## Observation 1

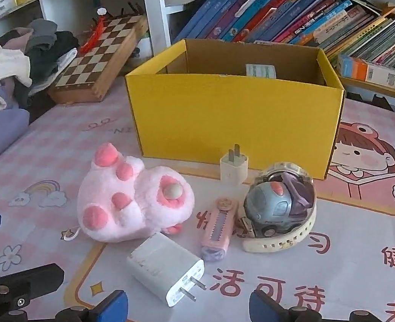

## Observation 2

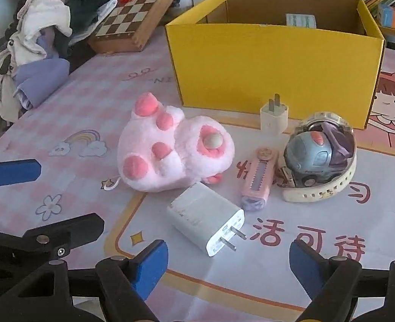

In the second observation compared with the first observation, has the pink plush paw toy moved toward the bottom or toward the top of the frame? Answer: toward the top
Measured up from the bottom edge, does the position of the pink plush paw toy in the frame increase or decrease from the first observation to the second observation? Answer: increase
